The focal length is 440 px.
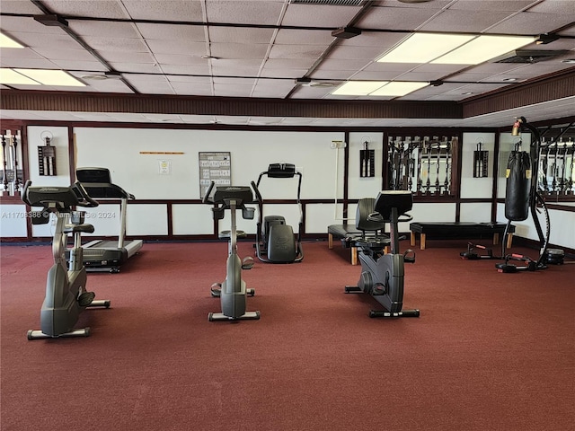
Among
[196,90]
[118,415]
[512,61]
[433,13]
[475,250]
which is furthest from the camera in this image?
[475,250]

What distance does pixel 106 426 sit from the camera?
2479mm

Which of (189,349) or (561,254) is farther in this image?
(561,254)

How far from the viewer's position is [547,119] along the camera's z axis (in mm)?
7781

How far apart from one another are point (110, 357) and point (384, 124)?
22.1 feet

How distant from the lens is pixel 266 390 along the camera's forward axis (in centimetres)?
290

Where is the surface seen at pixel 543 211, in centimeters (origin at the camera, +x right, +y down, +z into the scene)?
(466, -7, 800)

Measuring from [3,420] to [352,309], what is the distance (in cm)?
307

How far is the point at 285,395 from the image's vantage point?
283 cm

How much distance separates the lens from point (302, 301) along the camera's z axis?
4809mm

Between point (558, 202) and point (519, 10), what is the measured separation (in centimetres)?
579

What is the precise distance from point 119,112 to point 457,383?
20.5 feet

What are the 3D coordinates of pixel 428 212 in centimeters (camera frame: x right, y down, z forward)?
(295, -7, 919)

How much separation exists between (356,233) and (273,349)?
3892 millimetres

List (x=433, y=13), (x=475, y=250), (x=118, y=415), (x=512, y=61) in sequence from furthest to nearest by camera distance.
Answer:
(x=475, y=250) > (x=512, y=61) > (x=433, y=13) > (x=118, y=415)

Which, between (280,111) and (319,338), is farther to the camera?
(280,111)

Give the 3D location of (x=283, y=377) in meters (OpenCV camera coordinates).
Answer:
(-0.03, 1.14, 3.07)

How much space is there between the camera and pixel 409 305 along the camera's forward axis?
4.67 metres

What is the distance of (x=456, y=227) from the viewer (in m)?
8.06

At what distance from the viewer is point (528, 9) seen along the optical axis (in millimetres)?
3143

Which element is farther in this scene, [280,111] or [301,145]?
[301,145]

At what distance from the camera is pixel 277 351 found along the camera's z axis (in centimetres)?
350

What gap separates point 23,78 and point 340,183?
5698 millimetres
